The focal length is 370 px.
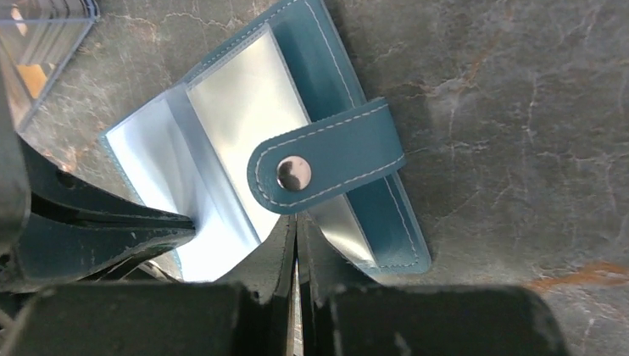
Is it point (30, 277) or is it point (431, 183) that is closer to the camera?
point (30, 277)

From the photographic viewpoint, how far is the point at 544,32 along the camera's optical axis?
0.092 metres

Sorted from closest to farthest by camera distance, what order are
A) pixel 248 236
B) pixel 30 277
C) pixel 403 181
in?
pixel 30 277 < pixel 403 181 < pixel 248 236

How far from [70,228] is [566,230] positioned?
5.81 inches

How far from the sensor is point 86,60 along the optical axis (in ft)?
0.672

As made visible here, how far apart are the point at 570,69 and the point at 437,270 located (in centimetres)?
7.5

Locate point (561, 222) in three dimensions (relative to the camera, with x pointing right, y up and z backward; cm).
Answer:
(7.0, -1.3, -10.5)

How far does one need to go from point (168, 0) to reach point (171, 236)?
10.4 cm

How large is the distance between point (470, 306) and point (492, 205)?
9.0cm

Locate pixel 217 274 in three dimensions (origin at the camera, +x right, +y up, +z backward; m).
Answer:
(-0.053, -0.052, -0.197)

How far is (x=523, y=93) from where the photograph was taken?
0.325 ft

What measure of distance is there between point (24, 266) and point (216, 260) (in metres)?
0.115

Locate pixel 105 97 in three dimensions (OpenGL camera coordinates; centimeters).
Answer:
(-12.3, 4.7, -20.8)

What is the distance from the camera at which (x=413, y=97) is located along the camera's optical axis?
115 millimetres

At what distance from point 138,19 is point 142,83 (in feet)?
0.103

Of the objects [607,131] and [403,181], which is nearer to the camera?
[607,131]

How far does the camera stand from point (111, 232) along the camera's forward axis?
0.430 ft

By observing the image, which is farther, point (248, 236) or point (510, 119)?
point (248, 236)

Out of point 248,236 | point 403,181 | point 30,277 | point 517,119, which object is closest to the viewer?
point 30,277

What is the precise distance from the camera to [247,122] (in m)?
0.145

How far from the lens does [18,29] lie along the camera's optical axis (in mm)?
181

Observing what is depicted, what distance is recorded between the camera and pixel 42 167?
11.0 centimetres

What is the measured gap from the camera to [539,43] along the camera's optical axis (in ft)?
0.306
